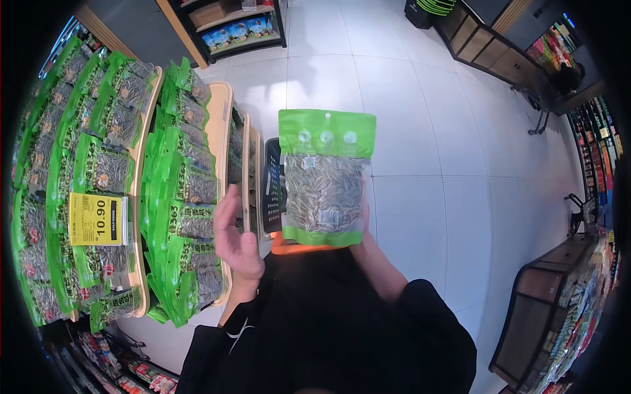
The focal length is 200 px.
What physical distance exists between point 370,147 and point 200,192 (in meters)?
0.580

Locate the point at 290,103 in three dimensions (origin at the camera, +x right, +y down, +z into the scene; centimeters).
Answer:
(-24.8, -83.4, 149.8)

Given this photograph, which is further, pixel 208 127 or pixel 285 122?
pixel 208 127

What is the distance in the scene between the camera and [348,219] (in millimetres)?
361

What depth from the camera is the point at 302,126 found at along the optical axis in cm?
35.6

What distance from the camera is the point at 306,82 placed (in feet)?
5.013

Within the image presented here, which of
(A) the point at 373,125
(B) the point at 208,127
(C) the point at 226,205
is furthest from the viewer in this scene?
(B) the point at 208,127

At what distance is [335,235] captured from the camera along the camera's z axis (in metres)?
0.354

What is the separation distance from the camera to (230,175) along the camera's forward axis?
0.941m

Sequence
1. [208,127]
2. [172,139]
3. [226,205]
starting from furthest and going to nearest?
[208,127]
[172,139]
[226,205]

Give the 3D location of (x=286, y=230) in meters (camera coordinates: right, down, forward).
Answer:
(-0.064, 0.048, 0.382)

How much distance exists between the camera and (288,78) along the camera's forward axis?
153.5 centimetres

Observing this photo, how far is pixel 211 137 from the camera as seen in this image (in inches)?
29.82

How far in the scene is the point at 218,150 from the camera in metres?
0.743

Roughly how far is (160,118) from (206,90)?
299 millimetres

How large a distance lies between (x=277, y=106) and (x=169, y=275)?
4.789 ft

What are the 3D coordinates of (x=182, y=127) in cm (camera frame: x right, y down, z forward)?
(-53.7, -30.4, 61.7)

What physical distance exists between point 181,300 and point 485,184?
7.618 ft

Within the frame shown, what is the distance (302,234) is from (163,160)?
21.76 inches

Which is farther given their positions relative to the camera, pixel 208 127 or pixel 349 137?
pixel 208 127

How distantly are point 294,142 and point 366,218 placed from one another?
198mm

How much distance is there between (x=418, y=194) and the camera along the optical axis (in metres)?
1.473

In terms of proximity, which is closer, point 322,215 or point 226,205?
point 226,205
